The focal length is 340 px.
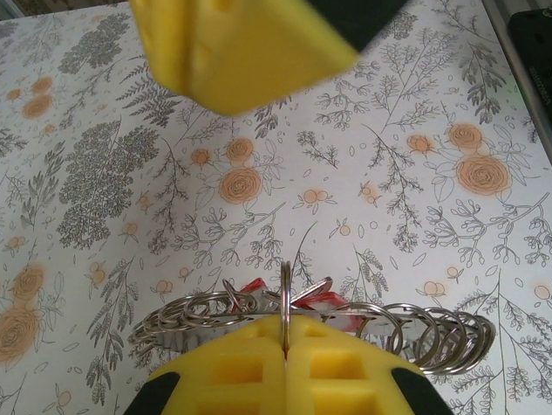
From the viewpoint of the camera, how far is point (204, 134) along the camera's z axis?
0.35m

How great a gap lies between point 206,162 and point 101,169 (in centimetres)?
11.4

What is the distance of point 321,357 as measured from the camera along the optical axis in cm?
7.1

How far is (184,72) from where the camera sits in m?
0.10

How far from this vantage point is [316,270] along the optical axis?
0.841ft

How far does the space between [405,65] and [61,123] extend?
391 millimetres

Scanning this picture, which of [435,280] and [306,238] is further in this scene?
[306,238]

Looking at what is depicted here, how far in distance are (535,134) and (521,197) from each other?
65mm

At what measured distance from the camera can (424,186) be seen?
27.5 centimetres

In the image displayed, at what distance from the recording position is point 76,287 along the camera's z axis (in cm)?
28.5

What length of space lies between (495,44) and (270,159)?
0.849 ft

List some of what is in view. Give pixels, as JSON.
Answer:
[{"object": "keys", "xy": [323, 301]}]

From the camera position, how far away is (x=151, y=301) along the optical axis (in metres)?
0.27

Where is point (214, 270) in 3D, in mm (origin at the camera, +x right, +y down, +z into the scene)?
(-49, 50, 271)

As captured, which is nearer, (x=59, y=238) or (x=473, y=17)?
(x=59, y=238)

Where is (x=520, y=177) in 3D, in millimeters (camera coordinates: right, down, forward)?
(193, -23, 264)

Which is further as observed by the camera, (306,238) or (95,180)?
(95,180)

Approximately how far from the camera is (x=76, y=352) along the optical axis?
0.26 metres
